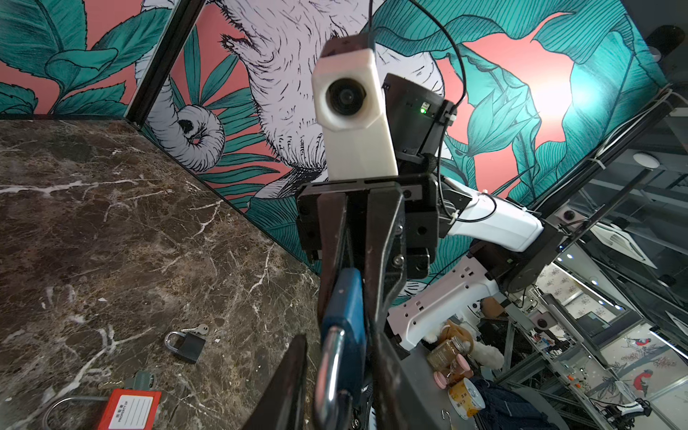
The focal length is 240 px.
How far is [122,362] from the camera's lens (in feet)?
0.935

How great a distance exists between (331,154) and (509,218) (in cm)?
28.9

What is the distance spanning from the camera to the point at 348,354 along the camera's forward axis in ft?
0.278

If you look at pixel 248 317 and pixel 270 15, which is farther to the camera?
pixel 270 15

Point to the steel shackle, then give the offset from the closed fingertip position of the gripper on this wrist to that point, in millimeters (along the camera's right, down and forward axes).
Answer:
[330,372], offset (-1, -6, -23)

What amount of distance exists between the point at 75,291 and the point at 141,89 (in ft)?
1.788

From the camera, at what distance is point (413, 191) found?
168mm

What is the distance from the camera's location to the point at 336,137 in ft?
0.493

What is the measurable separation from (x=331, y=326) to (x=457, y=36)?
0.710 meters

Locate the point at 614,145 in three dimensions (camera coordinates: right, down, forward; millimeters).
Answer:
(728, -152, 631)

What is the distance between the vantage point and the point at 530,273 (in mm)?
375

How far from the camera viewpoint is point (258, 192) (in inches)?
28.70

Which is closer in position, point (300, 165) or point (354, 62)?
point (354, 62)

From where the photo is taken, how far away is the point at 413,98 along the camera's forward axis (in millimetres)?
204

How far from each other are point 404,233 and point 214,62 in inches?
27.69

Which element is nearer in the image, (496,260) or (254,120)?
(496,260)

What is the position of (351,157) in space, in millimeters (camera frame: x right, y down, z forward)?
(9, -31, 159)

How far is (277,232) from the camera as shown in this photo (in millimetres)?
764

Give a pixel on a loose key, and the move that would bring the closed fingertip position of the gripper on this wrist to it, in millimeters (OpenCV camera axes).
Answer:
[201,330], offset (-208, 126, 277)
